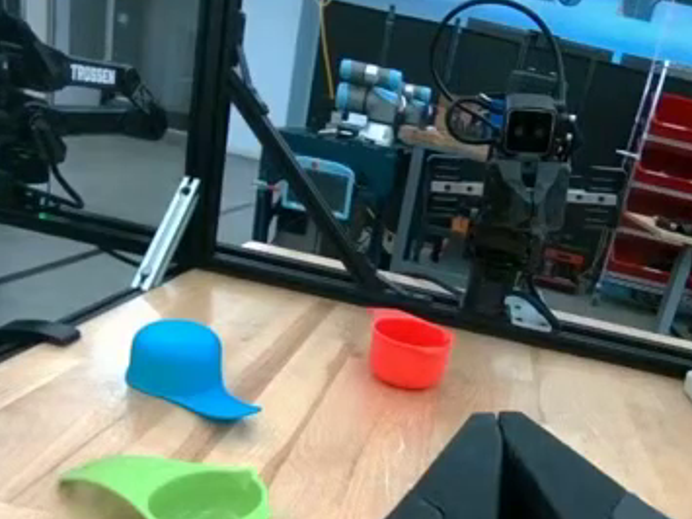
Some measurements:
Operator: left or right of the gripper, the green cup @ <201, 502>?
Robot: Horizontally, the green cup @ <201, 502> is offset from the gripper to the left.
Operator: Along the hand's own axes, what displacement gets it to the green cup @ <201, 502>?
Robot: The TCP reaches the green cup @ <201, 502> after a tool-frame translation of 136mm to the left, 152mm down and 190mm forward.
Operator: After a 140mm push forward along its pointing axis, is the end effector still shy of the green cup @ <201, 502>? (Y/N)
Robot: Y
